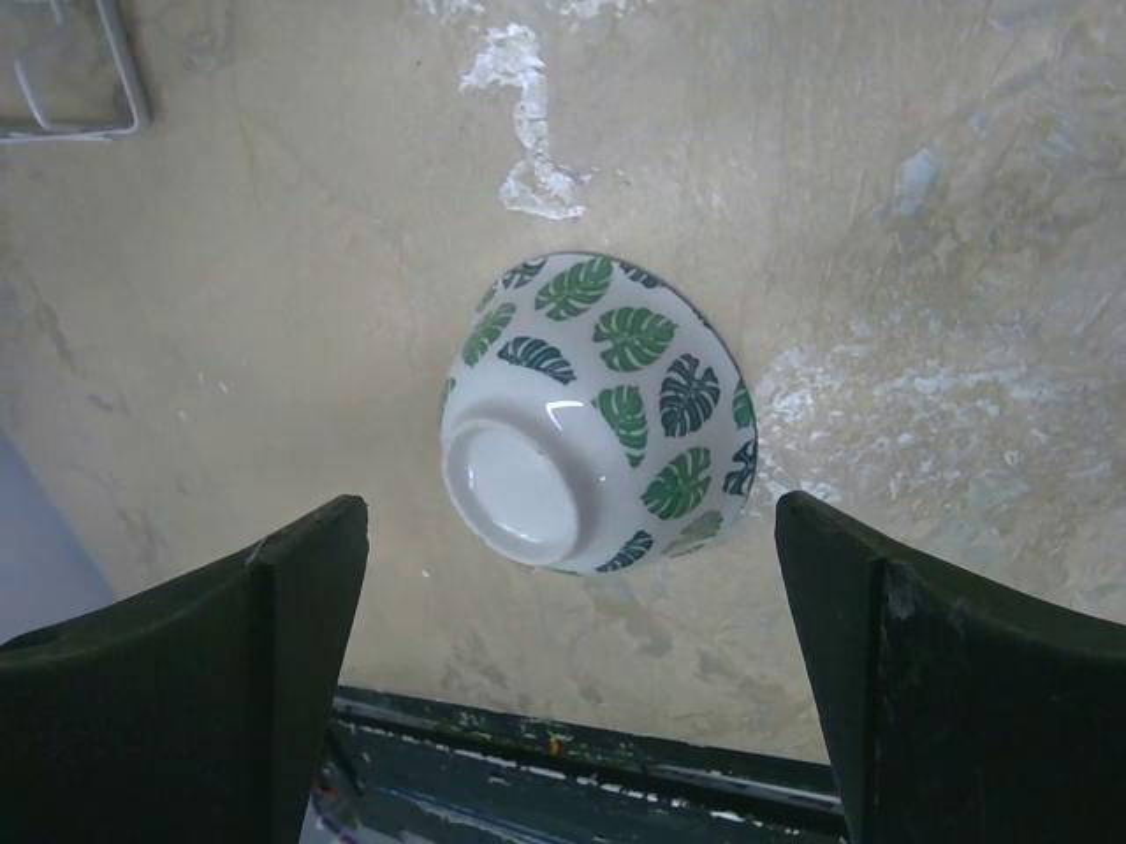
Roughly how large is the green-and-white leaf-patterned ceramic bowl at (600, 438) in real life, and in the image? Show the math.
Real size ≈ 10.3 cm
Opposite edges: (598, 255), (598, 572)
Size in the image = 572 − 255 = 317 px
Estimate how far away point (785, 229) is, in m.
0.189
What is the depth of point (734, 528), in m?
0.246
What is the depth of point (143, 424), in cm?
49.4
